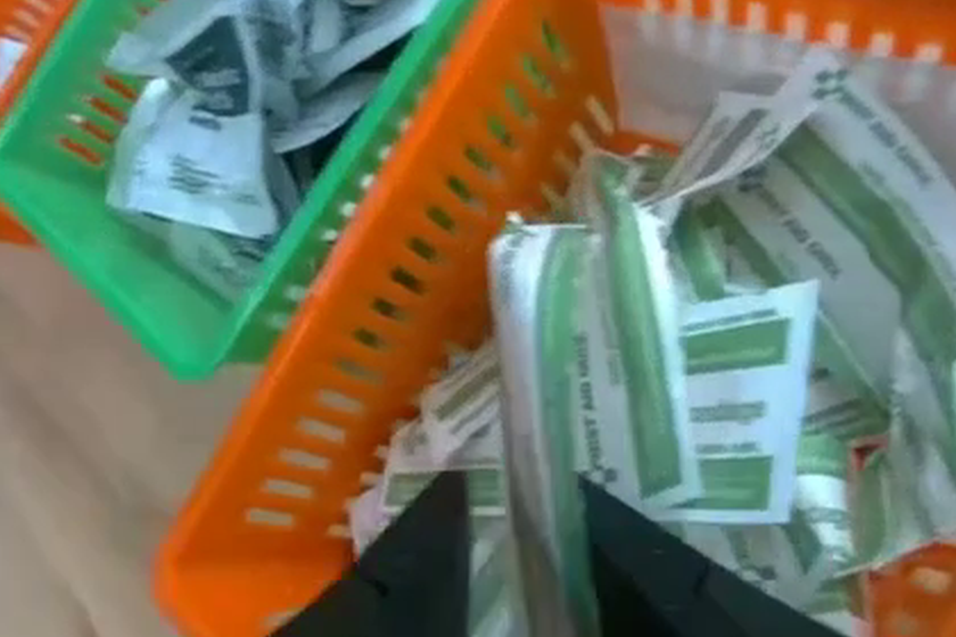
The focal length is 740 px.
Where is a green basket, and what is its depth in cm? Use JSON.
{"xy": [51, 155], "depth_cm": 20.2}
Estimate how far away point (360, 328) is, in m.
0.14
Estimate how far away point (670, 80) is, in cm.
14.4
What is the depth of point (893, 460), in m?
0.10
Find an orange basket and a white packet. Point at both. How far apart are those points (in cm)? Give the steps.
Orange basket: pixel (253, 553), depth ≈ 15.0 cm
White packet: pixel (747, 333), depth ≈ 9.5 cm
Difference across the image ≈ 8.9 cm
Depth difference = 15.0 - 9.5 = 5.5 cm
Straight-line distance = √(difference across the image² + depth difference²) = √(8.9² + 5.5²) = 10.5 cm
